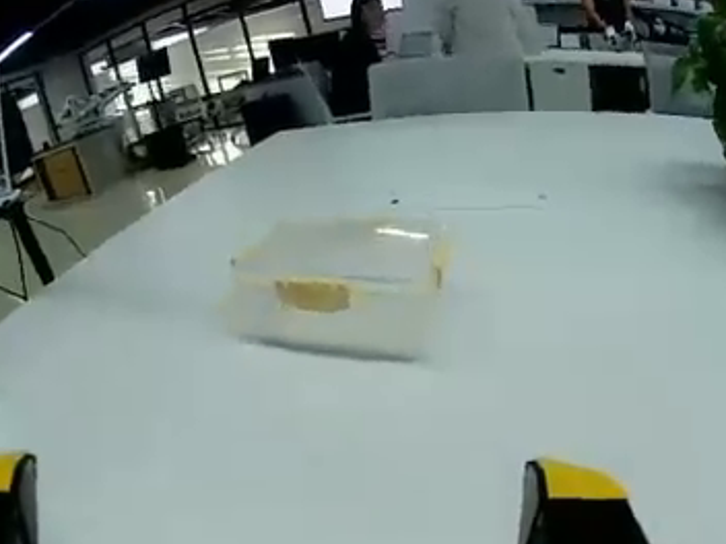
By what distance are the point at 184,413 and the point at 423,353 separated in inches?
7.56

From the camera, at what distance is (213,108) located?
4.546m

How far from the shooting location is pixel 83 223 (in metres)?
3.134

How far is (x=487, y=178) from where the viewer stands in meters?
0.642

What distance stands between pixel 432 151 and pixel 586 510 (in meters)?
0.789

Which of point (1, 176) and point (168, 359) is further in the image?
point (1, 176)

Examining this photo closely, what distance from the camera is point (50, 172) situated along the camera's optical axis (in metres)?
4.002

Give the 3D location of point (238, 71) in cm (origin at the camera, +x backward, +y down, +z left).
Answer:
(-468.0, -244.5, 143.2)

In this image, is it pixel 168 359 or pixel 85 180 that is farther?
pixel 85 180

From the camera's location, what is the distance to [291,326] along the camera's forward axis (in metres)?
0.369

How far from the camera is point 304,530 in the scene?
214 mm

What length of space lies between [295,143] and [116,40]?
501.2 cm

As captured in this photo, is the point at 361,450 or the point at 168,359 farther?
the point at 168,359

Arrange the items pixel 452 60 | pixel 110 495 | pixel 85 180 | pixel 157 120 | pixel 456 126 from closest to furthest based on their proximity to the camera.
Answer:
pixel 110 495, pixel 456 126, pixel 452 60, pixel 85 180, pixel 157 120

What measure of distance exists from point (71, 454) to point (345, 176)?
0.610m

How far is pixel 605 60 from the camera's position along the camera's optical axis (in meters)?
2.354

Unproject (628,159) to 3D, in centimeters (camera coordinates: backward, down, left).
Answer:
(-63.4, -18.2, -47.0)

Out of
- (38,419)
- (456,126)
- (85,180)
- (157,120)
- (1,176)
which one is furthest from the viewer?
(157,120)

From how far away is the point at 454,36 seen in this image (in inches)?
79.92

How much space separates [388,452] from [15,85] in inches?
242.39

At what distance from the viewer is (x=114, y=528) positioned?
209 millimetres

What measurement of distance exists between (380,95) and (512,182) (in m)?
0.679

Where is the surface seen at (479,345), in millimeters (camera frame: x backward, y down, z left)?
(-333, 58, -94)
